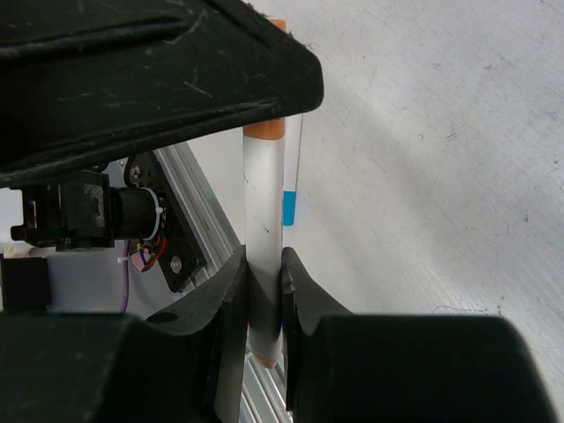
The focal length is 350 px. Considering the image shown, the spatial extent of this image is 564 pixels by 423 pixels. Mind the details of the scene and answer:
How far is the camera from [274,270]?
0.119 m

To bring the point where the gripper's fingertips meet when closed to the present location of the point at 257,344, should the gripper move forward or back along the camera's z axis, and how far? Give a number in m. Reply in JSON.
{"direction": "back", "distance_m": 0.024}

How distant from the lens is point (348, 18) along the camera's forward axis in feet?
0.889

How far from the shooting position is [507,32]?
0.203 metres

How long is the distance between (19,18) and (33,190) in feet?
0.989

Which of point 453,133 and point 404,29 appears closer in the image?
point 453,133

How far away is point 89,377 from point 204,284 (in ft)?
0.230

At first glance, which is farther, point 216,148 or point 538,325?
point 216,148

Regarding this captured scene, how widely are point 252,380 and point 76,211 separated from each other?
235 millimetres

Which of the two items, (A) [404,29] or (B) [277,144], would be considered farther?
(A) [404,29]

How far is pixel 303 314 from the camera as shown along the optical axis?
78 mm

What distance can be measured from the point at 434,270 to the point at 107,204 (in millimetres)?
313

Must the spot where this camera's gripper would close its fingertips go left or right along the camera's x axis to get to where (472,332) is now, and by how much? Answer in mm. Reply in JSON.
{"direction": "right", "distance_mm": 25}

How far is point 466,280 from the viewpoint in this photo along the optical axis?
21.7 cm

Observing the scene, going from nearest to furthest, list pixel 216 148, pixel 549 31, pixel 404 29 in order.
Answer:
pixel 549 31 → pixel 404 29 → pixel 216 148

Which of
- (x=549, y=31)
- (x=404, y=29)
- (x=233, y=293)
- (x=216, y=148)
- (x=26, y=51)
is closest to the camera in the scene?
(x=26, y=51)

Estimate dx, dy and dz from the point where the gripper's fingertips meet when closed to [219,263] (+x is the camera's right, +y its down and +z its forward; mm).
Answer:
(-62, 35, 231)

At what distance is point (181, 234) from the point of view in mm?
405

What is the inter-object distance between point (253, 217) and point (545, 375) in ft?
0.648

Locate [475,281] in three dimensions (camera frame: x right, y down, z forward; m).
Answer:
(0.121, 0.040, 0.214)

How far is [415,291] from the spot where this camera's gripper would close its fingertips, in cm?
13.7

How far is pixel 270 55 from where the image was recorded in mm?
81

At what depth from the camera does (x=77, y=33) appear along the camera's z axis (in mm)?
70

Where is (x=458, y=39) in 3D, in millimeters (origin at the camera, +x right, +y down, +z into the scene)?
(114, -114, 220)

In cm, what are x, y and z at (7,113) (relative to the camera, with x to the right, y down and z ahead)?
(-6.0, -2.3, 7.4)

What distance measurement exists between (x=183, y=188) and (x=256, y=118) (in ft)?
1.153

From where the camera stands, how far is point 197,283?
400 mm
